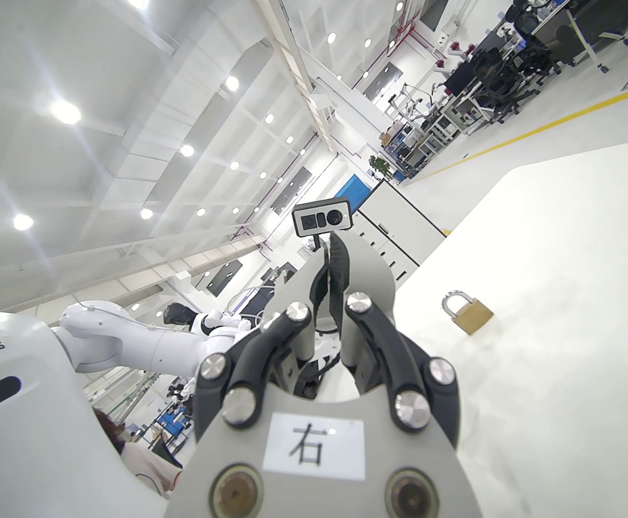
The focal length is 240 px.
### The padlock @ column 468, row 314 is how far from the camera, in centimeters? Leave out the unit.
30.3

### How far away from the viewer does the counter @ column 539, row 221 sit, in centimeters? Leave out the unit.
34.4

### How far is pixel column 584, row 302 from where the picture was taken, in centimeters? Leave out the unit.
21.3

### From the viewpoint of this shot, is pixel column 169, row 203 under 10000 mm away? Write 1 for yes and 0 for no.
1

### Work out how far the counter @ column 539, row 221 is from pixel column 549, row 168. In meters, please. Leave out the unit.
0.153

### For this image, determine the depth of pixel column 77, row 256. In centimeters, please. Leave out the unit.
379.4

